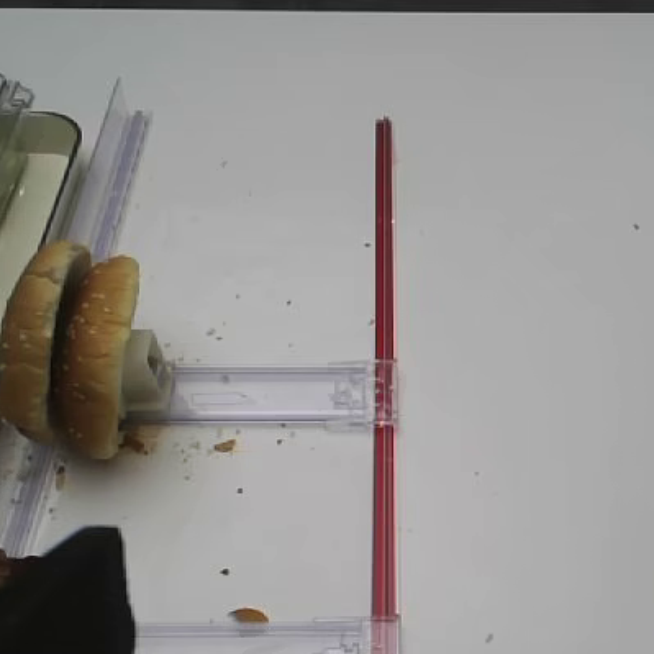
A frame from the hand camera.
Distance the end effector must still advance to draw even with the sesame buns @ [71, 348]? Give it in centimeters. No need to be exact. roughly 21 cm
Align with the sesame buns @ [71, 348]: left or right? left
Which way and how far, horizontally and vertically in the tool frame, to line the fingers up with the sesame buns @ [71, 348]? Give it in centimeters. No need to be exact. 13 cm left and 4 cm down
